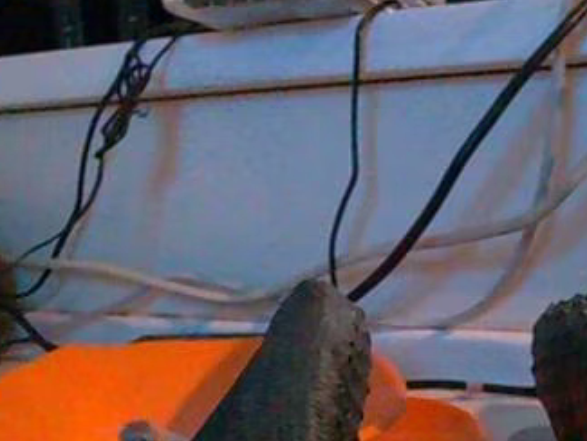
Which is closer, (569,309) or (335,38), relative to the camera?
(569,309)

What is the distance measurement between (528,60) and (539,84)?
0.04m

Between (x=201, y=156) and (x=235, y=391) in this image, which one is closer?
(x=235, y=391)

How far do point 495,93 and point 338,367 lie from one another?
0.36m

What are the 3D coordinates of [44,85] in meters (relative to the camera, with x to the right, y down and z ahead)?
(-0.179, -0.097, 0.571)

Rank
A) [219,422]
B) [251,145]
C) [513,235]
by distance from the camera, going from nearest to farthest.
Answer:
[219,422]
[513,235]
[251,145]

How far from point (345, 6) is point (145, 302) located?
0.868ft

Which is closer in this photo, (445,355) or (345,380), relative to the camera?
(345,380)

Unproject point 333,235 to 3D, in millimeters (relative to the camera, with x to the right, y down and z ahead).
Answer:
(26, 10, 461)

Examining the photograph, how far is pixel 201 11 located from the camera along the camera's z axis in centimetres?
45.6

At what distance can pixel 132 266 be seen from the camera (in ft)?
1.85

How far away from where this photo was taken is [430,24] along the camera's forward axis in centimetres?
42.0

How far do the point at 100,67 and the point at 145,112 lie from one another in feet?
0.14

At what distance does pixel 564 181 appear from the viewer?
0.37 meters

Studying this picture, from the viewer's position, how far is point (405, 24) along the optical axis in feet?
1.41

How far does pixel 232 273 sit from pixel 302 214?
0.238 feet

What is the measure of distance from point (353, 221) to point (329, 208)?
0.02 meters

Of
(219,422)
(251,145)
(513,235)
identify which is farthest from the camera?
(251,145)

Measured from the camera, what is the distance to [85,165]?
56.3 centimetres

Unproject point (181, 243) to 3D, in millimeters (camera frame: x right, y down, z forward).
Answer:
(-78, 17, 536)

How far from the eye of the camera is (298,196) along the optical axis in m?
0.48

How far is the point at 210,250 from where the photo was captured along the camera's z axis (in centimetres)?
52.4

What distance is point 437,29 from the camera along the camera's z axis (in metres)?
0.42
